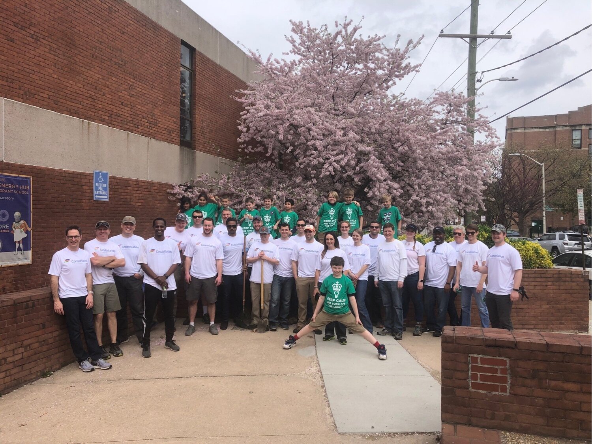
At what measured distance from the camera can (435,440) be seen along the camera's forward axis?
3.68m

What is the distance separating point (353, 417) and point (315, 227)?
7.66 m

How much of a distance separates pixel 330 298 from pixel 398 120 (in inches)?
327

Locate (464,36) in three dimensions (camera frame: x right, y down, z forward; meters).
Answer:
(5.83, -6.42, 14.11)

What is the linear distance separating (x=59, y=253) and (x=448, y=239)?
31.6 ft

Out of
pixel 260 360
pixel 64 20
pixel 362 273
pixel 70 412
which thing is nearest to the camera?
pixel 70 412

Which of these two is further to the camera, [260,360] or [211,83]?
[211,83]

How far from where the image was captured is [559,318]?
792 cm

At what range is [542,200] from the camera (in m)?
29.9

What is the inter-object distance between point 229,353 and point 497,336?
379 cm

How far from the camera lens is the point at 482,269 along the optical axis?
20.4 feet

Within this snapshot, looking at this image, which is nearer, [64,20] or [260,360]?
[260,360]

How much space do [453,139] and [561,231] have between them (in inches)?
1365

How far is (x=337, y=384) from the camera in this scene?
4.89 metres

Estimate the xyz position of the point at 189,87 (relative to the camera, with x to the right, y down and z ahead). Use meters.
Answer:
(-3.24, -4.08, 12.42)

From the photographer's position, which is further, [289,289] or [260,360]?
[289,289]

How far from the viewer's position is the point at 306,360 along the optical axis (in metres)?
5.73

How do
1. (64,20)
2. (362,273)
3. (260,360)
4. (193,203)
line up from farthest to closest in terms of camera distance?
(193,203) → (64,20) → (362,273) → (260,360)

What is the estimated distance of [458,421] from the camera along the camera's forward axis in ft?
11.6

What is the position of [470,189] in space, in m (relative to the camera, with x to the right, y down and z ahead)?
(5.80, -1.09, 13.55)

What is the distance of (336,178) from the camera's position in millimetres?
13031

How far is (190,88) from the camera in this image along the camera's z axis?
12461mm

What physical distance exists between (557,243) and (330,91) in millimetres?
19817
